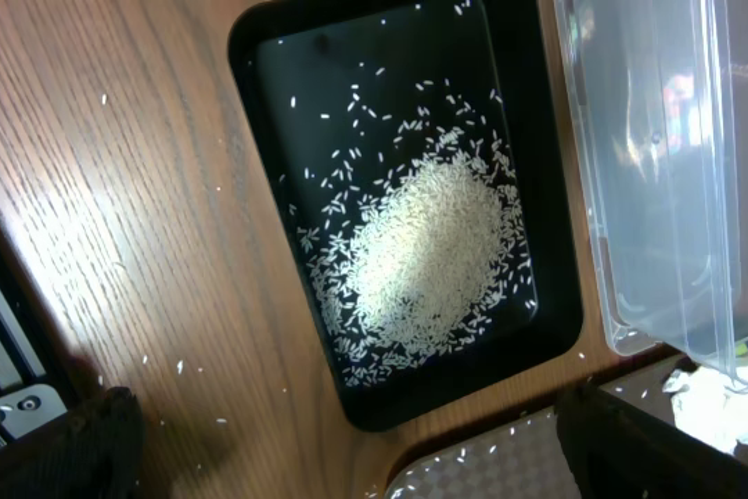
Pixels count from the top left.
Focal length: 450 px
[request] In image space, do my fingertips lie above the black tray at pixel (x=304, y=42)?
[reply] No.
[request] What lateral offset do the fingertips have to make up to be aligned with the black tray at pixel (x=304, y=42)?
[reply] 1.0 in left.
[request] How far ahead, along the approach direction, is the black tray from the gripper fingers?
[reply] Around 9.3 in.
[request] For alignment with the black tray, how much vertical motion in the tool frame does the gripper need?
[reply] 2.6 in up.
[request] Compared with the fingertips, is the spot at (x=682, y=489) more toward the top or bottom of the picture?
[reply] Bottom.
